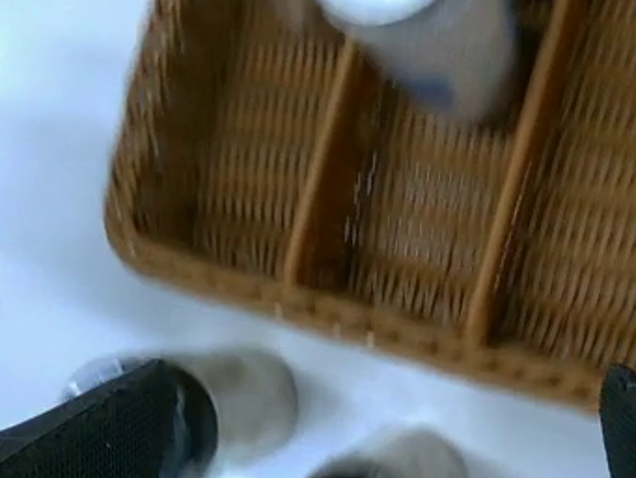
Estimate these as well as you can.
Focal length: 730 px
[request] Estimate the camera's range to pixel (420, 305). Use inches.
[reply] Roughly 14.2 in.
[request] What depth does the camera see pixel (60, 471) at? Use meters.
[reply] Around 0.107 m.
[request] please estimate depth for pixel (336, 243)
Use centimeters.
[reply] Its depth is about 36.4 cm.
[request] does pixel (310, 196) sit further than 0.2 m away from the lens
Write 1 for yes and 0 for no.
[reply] 1
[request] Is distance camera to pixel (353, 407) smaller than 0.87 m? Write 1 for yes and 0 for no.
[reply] 1
